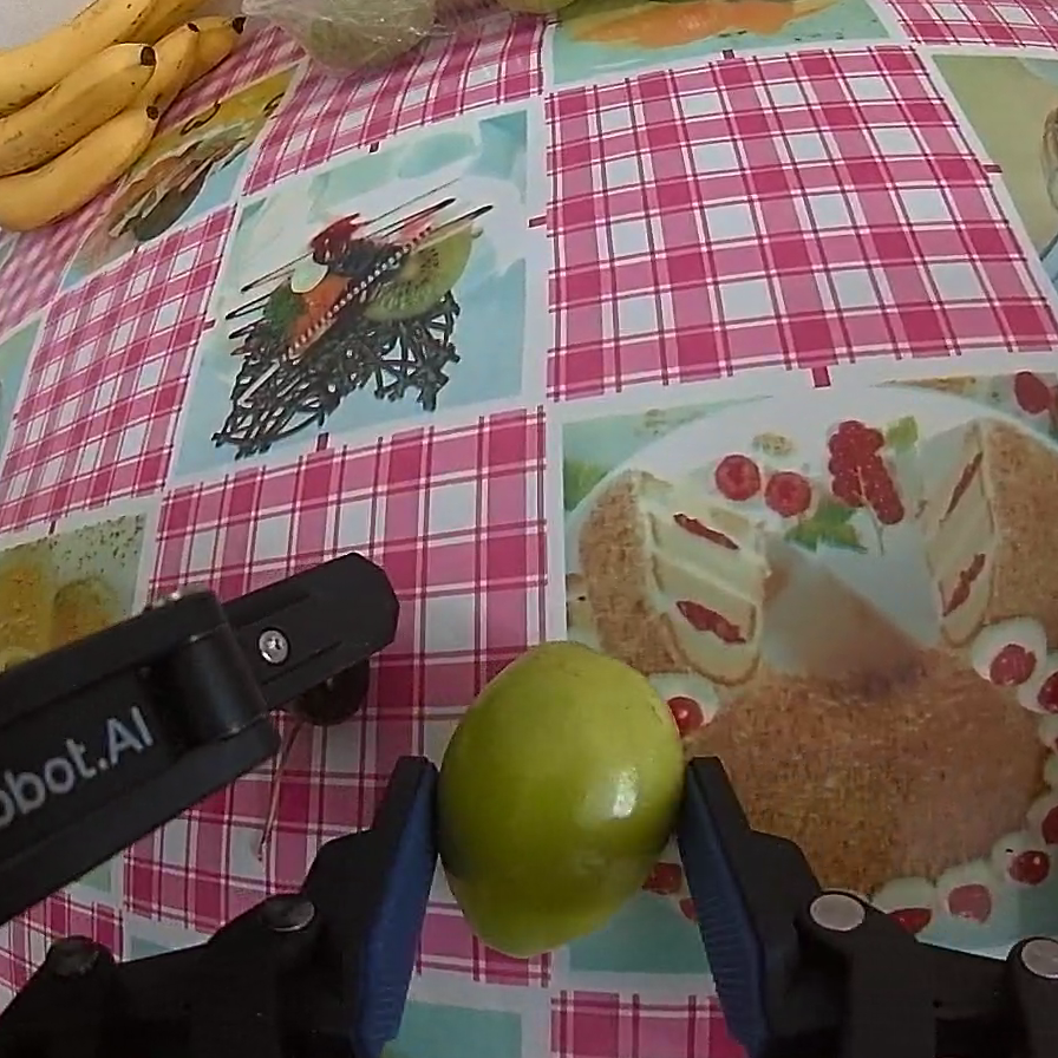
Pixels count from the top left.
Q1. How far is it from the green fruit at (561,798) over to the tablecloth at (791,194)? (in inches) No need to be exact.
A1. Around 6 in.

